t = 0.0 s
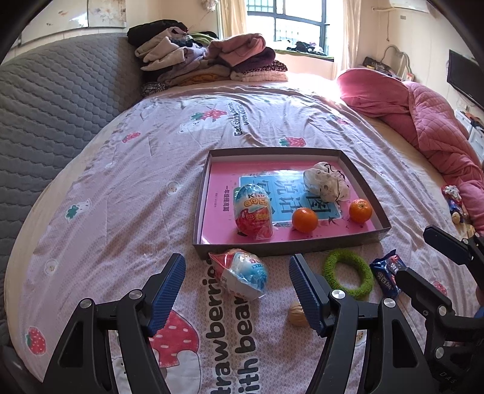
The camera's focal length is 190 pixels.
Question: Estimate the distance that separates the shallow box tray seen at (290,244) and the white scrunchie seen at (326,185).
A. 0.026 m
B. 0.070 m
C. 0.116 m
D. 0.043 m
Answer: C.

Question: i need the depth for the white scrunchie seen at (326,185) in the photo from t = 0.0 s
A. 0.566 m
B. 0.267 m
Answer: B.

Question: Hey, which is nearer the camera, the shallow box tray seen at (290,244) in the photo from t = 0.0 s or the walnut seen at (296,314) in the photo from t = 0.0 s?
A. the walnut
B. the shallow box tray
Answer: A.

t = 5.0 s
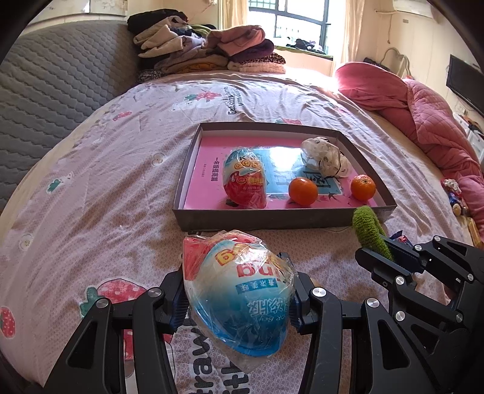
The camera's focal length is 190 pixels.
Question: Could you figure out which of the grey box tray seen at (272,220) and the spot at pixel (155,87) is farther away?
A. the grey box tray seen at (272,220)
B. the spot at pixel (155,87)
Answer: B.

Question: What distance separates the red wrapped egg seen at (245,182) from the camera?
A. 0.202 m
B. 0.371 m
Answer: A.

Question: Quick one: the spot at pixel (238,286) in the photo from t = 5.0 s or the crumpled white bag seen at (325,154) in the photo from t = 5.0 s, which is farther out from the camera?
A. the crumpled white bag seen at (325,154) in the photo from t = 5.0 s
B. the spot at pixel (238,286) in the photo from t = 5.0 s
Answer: A.

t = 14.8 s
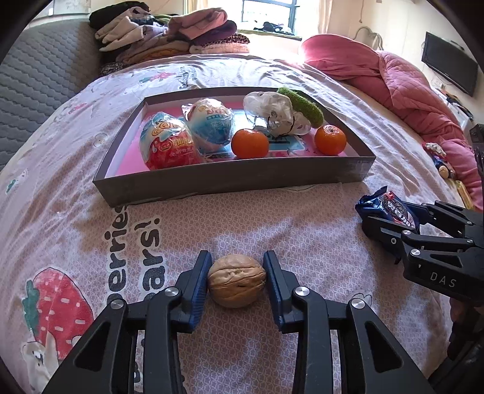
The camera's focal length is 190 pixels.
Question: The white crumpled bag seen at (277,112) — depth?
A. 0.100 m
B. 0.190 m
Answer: B.

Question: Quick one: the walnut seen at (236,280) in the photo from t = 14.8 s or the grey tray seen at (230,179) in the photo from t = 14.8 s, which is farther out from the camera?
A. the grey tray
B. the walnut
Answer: A.

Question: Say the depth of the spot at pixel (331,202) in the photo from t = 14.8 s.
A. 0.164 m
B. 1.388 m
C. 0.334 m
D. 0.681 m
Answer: A.

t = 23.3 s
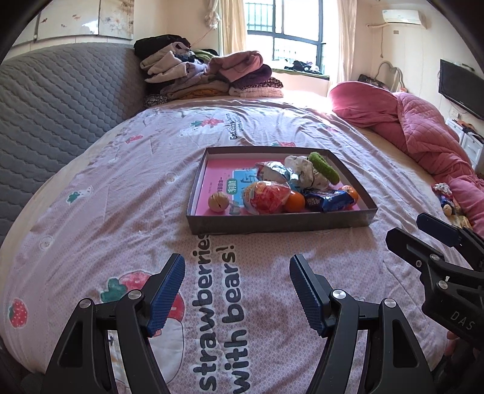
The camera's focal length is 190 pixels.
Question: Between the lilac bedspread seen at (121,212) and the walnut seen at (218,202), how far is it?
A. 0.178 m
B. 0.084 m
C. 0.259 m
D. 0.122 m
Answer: A.

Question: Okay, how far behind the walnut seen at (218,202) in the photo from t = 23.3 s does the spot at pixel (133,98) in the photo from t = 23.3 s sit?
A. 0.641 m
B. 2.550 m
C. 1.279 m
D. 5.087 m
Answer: A.

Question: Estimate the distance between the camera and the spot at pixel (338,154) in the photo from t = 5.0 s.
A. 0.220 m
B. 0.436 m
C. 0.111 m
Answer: A.

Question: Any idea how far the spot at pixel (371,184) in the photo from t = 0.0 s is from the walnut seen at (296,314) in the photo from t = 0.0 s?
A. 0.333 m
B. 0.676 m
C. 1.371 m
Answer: A.

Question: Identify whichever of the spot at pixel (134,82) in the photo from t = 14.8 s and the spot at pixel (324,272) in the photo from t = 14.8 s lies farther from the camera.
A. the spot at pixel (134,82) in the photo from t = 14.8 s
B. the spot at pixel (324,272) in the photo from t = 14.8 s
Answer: A.

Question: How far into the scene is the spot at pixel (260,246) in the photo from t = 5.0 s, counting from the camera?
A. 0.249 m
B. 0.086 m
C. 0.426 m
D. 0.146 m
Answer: B.

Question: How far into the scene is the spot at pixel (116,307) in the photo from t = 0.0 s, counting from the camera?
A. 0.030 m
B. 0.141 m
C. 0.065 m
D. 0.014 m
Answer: C.

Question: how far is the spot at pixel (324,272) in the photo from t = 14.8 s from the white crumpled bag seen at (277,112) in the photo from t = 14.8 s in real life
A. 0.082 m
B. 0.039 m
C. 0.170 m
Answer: C.

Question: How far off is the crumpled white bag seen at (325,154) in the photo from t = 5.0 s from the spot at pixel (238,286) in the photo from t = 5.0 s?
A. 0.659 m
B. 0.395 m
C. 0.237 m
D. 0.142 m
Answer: C.

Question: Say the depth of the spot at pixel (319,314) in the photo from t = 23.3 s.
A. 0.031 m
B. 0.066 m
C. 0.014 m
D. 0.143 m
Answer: B.

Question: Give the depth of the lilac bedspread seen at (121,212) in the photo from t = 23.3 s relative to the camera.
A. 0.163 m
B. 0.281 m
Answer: B.

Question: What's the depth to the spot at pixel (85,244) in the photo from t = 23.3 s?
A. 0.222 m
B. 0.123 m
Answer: A.

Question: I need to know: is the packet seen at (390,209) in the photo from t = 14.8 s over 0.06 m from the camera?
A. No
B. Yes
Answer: B.

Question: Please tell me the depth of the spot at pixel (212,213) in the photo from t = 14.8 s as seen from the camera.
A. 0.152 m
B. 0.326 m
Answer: A.

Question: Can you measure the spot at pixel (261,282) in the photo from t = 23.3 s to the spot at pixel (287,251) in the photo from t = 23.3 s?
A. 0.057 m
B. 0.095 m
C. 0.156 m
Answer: A.

